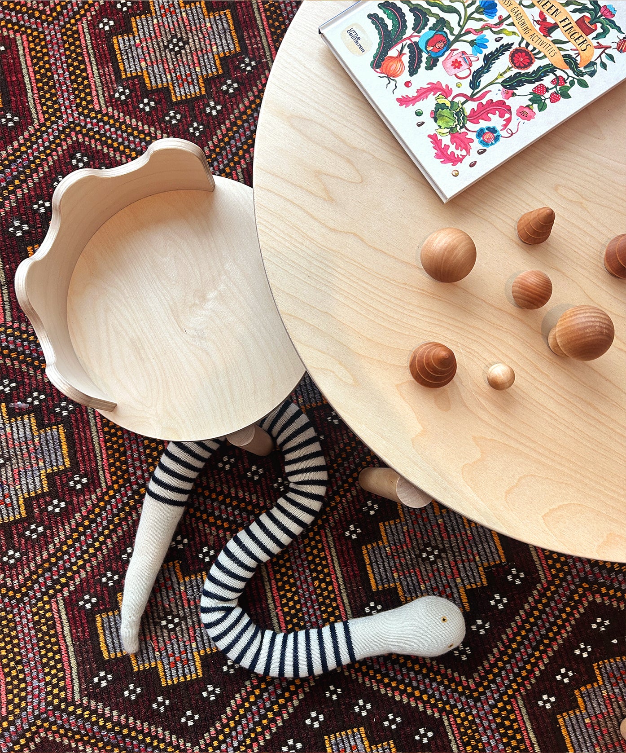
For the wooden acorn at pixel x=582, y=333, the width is 5.1 centimeters.
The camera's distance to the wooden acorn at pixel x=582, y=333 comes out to 68.3 centimeters.
